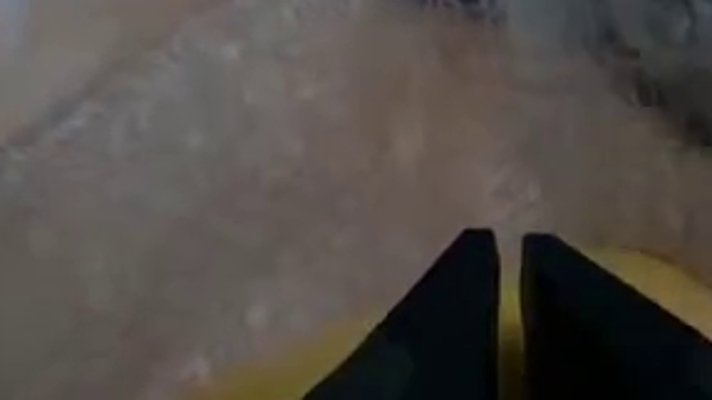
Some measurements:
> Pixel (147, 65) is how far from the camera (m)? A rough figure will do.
0.30 meters
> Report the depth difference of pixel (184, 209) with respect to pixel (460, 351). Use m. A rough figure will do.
0.17 meters
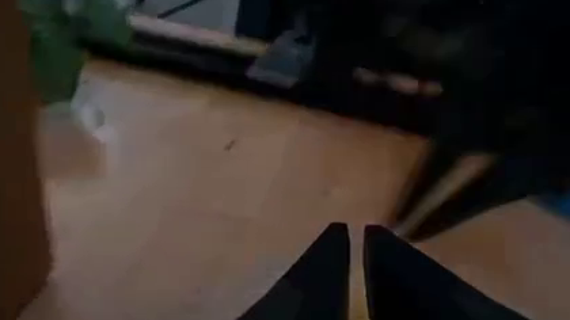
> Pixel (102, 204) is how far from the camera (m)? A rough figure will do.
0.29 meters
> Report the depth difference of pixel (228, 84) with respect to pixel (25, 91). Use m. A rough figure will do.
0.32 meters
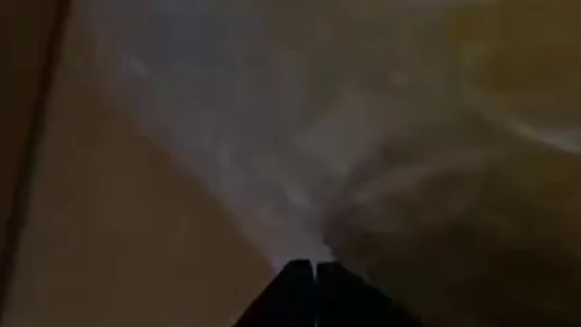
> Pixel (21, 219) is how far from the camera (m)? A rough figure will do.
0.15 meters
